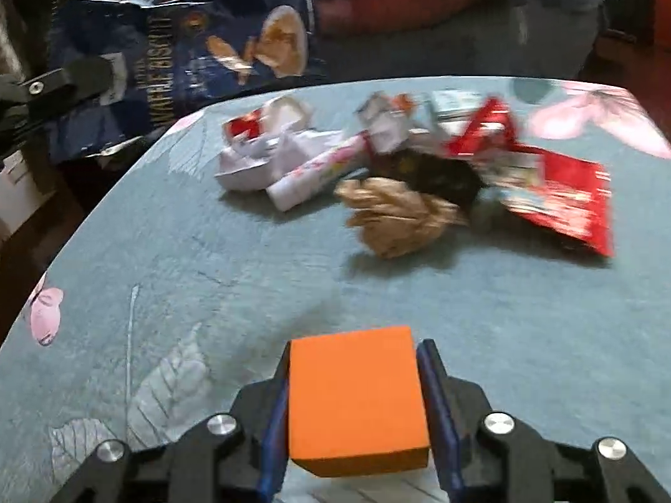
Would the orange block @ (358, 399) need a longer hook than the red wrapper to pull it in to the camera?
No
Which has fewer pixel columns between it and the image's left edge: the orange block @ (358, 399) or the red wrapper?
The orange block
Suppose the red wrapper gets flicked horizontally so it leaves the picture as soon as possible. Does it go right or left?
Right
If the camera faces along -z, as in OpenGL, which would have the larger z coordinate, the orange block @ (358, 399) or the brown paper wad?
The orange block
Tearing strips off a print of this image starting at its top, which of the orange block @ (358, 399) or the red wrapper is torn away first?
The red wrapper
